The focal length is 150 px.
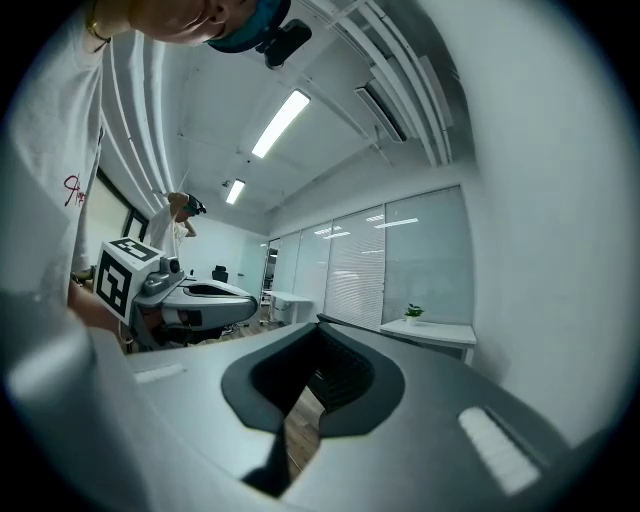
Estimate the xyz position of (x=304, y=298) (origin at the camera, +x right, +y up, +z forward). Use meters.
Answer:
(-0.401, -1.088, 3.476)

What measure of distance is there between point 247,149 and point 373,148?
2.588 m

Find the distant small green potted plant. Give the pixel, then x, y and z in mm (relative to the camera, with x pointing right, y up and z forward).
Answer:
(414, 311), at (1036, -658, 1470)

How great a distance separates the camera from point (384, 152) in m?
2.507

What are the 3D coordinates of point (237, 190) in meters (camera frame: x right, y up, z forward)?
(-2.057, 1.522, 3.282)

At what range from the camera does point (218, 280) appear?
436.1 centimetres

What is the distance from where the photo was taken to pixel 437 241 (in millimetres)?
1710

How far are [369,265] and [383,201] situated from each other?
111.9cm

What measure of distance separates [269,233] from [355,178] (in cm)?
399.9

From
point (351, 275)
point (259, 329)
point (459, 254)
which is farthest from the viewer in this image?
point (259, 329)

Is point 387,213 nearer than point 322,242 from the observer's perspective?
Yes

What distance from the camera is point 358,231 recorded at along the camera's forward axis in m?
2.733

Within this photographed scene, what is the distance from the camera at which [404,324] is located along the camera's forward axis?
1569mm

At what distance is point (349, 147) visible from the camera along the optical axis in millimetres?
2593

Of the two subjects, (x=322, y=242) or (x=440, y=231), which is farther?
(x=322, y=242)

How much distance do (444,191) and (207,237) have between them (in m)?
6.000

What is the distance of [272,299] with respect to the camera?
4038 millimetres

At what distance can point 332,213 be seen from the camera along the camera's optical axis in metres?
3.303
